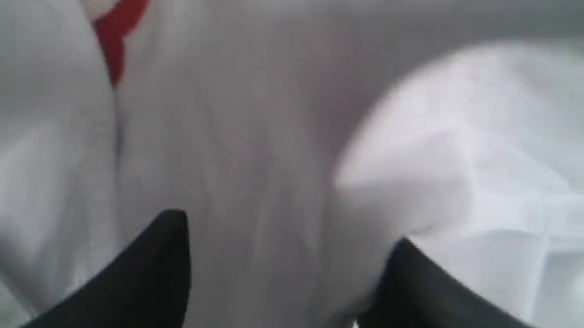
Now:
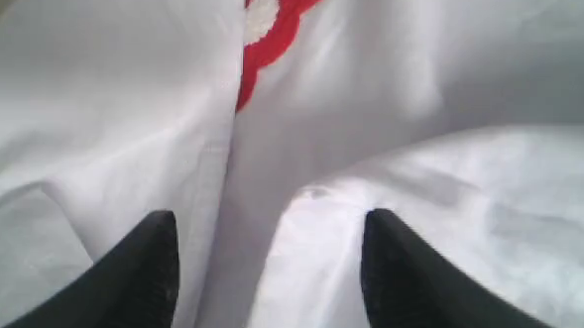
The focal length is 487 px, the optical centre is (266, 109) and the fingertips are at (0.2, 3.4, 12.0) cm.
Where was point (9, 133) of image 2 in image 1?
out of view
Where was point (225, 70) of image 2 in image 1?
[81, 56]
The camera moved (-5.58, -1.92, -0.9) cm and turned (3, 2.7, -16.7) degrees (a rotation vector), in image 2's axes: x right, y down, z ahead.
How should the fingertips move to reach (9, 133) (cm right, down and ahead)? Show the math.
In image 1: out of view, so can't triangulate
Estimated depth ≈ 19.9 cm
Right of the camera = (x - centre x) × depth / focal length = (9 - 266) × 19.9 / 487 = -10.5 cm
Down from the camera = (y - centre y) × depth / focal length = (133 - 109) × 19.9 / 487 = 1.0 cm
Offset = (right, down, depth) - fingertips = (-10.5, 1.0, 19.9) - (0.2, 3.4, 12.0) = (-10.7, -2.4, 7.9) cm
Between the fingers? no
